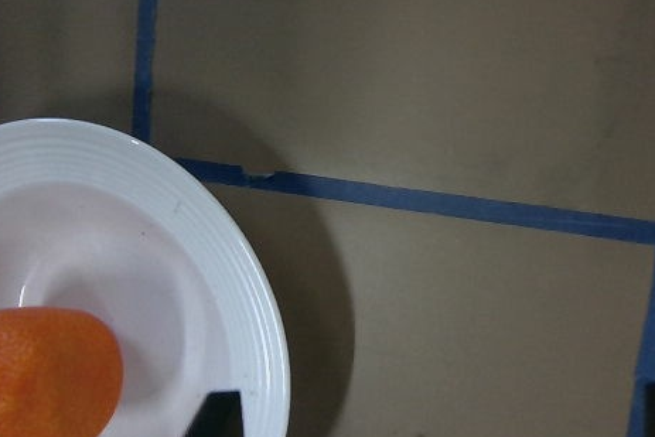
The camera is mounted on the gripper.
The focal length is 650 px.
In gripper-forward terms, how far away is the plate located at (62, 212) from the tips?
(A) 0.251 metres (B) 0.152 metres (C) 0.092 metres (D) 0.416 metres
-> B
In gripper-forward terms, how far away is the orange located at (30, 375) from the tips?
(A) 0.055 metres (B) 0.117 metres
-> B
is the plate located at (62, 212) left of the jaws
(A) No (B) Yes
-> B
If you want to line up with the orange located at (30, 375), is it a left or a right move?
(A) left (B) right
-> A
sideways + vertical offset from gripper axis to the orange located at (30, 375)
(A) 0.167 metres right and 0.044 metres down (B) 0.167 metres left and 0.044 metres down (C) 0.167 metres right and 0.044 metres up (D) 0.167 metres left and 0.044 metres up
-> B
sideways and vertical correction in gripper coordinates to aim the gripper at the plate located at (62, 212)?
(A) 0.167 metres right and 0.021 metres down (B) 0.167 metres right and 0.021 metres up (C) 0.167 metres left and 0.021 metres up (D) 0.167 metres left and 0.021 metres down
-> C
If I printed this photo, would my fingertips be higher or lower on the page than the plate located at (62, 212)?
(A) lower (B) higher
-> A
